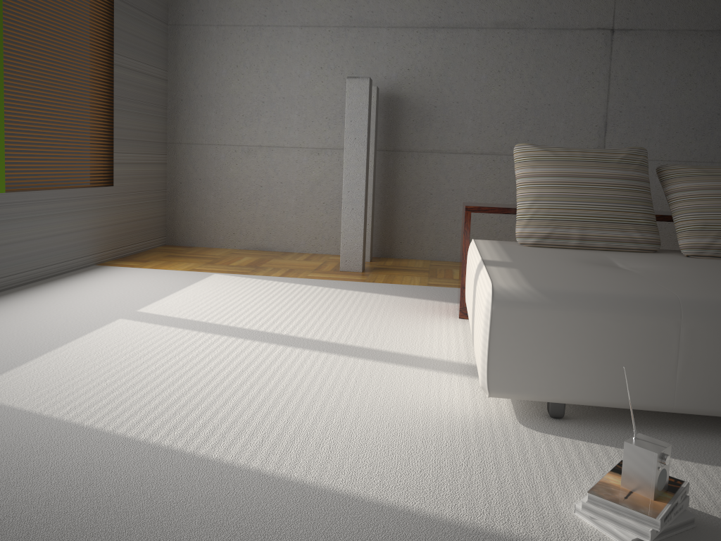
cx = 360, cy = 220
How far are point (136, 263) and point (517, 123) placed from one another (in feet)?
12.5

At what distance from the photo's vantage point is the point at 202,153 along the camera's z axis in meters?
6.55

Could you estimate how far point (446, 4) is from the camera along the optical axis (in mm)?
6093

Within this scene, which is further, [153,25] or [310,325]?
[153,25]

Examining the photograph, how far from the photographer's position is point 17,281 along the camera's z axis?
4.35m

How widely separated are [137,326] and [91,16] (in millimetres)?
3320

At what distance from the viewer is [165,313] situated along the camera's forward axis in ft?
12.5

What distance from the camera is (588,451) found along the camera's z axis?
214 cm

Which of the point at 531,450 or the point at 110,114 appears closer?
the point at 531,450

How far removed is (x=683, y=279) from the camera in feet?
8.63

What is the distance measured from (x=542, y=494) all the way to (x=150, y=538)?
1.10 metres

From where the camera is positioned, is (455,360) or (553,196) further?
(553,196)

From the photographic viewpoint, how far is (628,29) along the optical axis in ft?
19.3

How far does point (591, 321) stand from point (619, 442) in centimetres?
43

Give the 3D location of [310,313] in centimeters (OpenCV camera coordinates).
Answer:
(-32, 59, 391)

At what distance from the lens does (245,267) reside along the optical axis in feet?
18.1

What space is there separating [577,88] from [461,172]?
1.36 meters

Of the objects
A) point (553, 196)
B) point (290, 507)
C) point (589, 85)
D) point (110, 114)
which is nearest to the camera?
point (290, 507)

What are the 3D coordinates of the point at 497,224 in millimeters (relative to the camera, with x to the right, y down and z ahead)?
(1367, 37, 6214)

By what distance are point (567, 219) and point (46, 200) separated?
368 centimetres

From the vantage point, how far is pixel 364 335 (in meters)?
3.47

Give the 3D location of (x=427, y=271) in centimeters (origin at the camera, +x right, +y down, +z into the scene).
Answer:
(61, 46, 565)

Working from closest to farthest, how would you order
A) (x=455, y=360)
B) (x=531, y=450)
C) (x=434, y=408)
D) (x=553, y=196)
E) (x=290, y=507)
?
(x=290, y=507) < (x=531, y=450) < (x=434, y=408) < (x=455, y=360) < (x=553, y=196)
